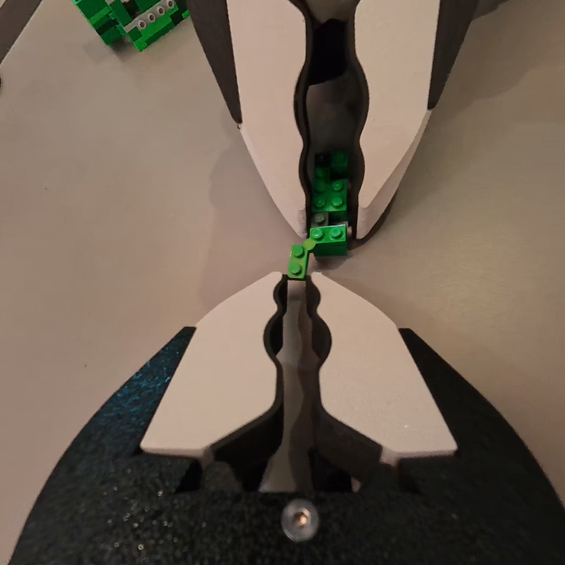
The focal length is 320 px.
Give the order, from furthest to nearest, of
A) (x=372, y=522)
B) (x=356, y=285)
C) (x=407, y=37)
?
(x=356, y=285), (x=407, y=37), (x=372, y=522)

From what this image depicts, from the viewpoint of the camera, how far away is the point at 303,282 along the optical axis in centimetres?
15.2

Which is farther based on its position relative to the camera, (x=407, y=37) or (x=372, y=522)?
(x=407, y=37)

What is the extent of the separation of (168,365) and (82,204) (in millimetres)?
170

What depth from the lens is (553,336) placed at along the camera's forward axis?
0.118 metres

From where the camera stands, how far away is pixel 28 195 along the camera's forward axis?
0.726ft

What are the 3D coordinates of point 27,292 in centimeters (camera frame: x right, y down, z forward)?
(-14.7, 0.7, 19.2)

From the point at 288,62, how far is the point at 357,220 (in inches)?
2.49

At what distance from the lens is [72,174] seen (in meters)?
0.218

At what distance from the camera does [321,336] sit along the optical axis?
9.8 centimetres

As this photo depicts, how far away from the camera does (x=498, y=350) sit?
0.121 m

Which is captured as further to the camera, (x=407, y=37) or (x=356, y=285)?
(x=356, y=285)

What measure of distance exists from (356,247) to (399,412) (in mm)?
96

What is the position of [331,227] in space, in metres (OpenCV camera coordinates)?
(0.022, -0.024, 0.139)

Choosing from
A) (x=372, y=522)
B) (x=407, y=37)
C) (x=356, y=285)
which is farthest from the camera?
(x=356, y=285)

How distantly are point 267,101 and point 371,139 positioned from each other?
0.135 ft

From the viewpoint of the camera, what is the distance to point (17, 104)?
10.23 inches

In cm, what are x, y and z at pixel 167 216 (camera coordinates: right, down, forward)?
(-6.4, -3.6, 18.7)

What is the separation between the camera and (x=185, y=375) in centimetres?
7.9

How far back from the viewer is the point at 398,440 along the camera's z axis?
62mm

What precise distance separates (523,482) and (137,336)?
0.161m

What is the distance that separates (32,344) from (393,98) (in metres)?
0.211

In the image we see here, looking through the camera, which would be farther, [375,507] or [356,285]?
[356,285]
